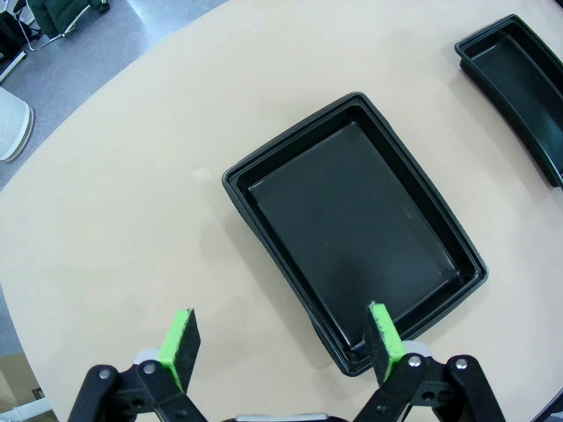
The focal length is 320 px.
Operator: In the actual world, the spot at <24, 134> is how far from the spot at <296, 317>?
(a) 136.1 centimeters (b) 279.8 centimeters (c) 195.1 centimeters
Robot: (c) 195.1 centimeters
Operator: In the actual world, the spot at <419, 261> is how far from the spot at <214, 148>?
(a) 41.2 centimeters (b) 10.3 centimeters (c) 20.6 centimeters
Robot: (c) 20.6 centimeters
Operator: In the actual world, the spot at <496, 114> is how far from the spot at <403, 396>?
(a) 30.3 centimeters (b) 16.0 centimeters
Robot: (a) 30.3 centimeters
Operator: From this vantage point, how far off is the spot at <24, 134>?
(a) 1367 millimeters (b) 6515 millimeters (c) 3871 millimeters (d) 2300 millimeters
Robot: (a) 1367 millimeters
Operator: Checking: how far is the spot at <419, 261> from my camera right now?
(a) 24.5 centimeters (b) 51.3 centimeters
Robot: (a) 24.5 centimeters
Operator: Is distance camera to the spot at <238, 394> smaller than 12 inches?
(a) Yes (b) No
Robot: (a) Yes
